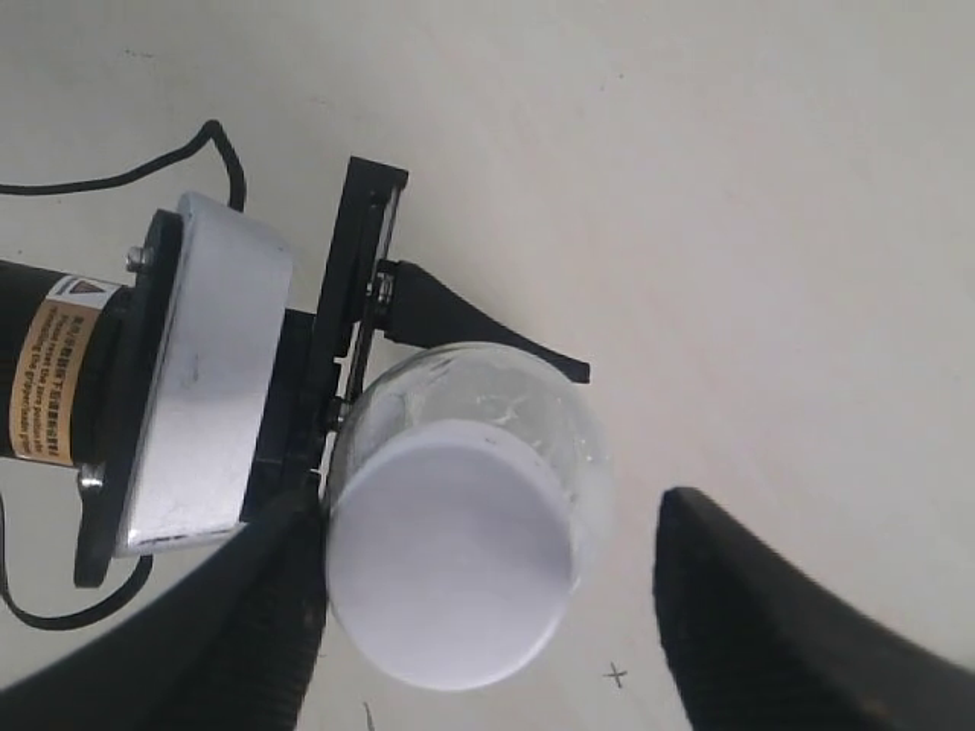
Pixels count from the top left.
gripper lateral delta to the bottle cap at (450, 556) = Left: 0.7 centimetres.
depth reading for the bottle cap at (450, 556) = 11.5 centimetres.
